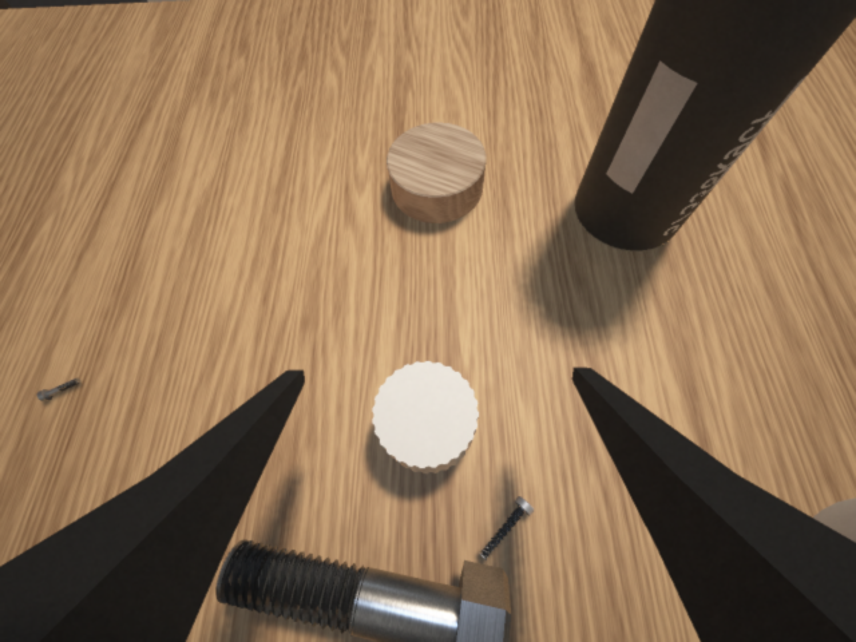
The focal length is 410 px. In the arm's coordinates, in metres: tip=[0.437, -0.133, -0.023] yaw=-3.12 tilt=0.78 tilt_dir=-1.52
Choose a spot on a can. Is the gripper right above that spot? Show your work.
Can: pixel (696, 107)
Going straight down, the gripper lands at: (439, 401)
Offset right in the picture ≈ 0.085 m
Offset up in the picture ≈ 0.081 m
Picture right, in the arm's axes = (cos(yaw), sin(yaw)) = (cos(-3.12), sin(-3.12)) = (-1.000, -0.022)
Picture up, in the arm's axes = (-sin(yaw), cos(yaw)) = (0.022, -1.000)
Move = offset right * picture right + offset up * picture up = 0.085 * (-1.000, -0.022) + 0.081 * (0.022, -1.000) = (-0.083, -0.083) m
New position = tip + move = (0.437, -0.133) + (-0.083, -0.083) = (0.354, -0.216) m
Distance to move = sqrt((-0.083)^2 + (-0.083)^2) = 0.117 m
Lined up (within 0.02 m)? 0.117 >= 0.02, so no
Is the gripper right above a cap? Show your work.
Cap: pixel (425, 416)
Going straight down, the gripper lands at: (439, 401)
Offset right in the picture ≈ -0.005 m
Offset up in the picture ≈ -0.006 m
Picture right, in the arm's axes = (cos(yaw), sin(yaw)) = (cos(-3.12), sin(-3.12)) = (-1.000, -0.022)
Picture up, in the arm's axes = (-sin(yaw), cos(yaw)) = (0.022, -1.000)
Move = offset right * picture right + offset up * picture up = -0.005 * (-1.000, -0.022) + (-0.006) * (0.022, -1.000) = (0.005, 0.006) m
New position = tip + move = (0.437, -0.133) + (0.005, 0.006) = (0.442, -0.127) m
Distance to move = sqrt(0.005^2 + 0.006^2) = 0.008 m
Lined up (within 0.02 m)? 0.008 < 0.02, so yes
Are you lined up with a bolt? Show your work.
Bolt: pixel (507, 526)
Going straight down, the gripper lands at: (439, 401)
Offset right in the picture ≈ 0.025 m
Offset up in the picture ≈ -0.043 m
Picture right, in the arm's axes = (cos(yaw), sin(yaw)) = (cos(-3.12), sin(-3.12)) = (-1.000, -0.022)
Picture up, in the arm's axes = (-sin(yaw), cos(yaw)) = (0.022, -1.000)
Move = offset right * picture right + offset up * picture up = 0.025 * (-1.000, -0.022) + (-0.043) * (0.022, -1.000) = (-0.026, 0.042) m
New position = tip + move = (0.437, -0.133) + (-0.026, 0.042) = (0.411, -0.091) m
Distance to move = sqrt((-0.026)^2 + 0.042^2) = 0.049 m
Lined up (within 0.02 m)? 0.049 >= 0.02, so no
